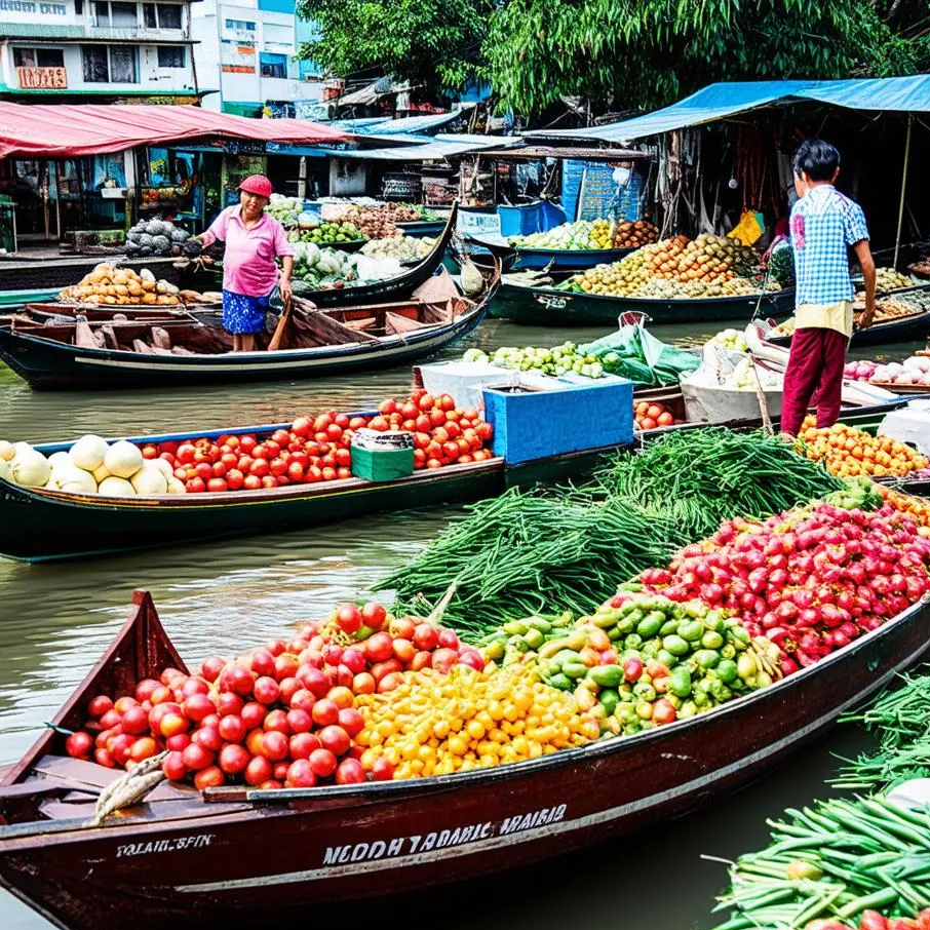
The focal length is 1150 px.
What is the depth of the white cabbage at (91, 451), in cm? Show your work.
Edges: (95, 435), (83, 470)
Actual size: about 20.9 cm
Size in pixels = sqrt((95 - 83)^2 + (470 - 435)^2) = 37 px
Depth = focal length * actual size / size in pixels = 1150 * 20.9 / 37 = 649.6 cm
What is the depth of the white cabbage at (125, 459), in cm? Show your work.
Edges: (104, 459), (143, 459)
Actual size: about 22.9 cm
Size in pixels = 143 - 104 = 39 px
Depth = focal length * actual size / size in pixels = 1150 * 22.9 / 39 = 675.3 cm
